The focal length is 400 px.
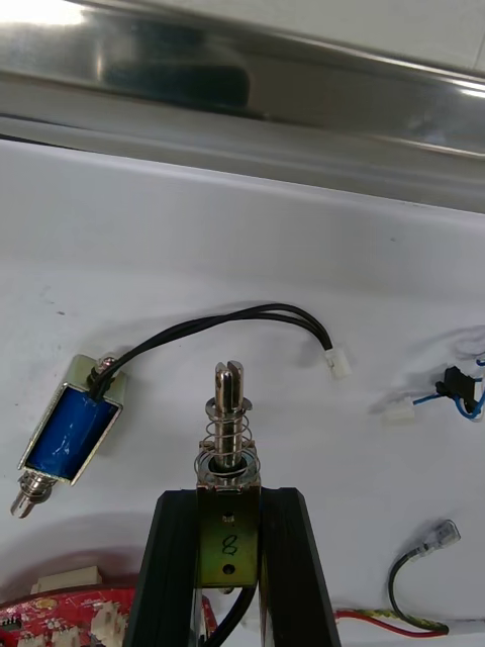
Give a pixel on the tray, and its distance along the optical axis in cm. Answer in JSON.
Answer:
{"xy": [244, 90], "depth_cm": 5.7}

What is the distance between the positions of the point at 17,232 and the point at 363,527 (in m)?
0.15

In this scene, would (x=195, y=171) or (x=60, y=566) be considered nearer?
(x=195, y=171)

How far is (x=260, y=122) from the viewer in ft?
0.20

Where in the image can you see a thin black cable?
[221,319]

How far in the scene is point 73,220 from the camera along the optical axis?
8.9cm

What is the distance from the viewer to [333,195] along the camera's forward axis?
95mm

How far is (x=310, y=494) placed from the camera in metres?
0.14

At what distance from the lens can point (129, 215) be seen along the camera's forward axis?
0.296 ft

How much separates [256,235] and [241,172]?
0.049 feet

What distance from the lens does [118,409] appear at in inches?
3.81

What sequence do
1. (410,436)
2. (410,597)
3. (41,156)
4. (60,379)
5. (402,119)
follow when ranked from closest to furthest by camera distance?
1. (402,119)
2. (41,156)
3. (60,379)
4. (410,436)
5. (410,597)

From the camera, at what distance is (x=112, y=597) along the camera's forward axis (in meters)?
0.12

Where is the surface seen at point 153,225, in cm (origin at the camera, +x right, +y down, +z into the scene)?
(-1.9, -2.0, 9.2)

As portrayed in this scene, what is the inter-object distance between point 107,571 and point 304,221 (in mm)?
136

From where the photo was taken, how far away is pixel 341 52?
0.06 m

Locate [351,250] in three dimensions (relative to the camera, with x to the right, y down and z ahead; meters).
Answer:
(0.030, -0.016, 0.102)

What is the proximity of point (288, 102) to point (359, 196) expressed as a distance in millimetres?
44
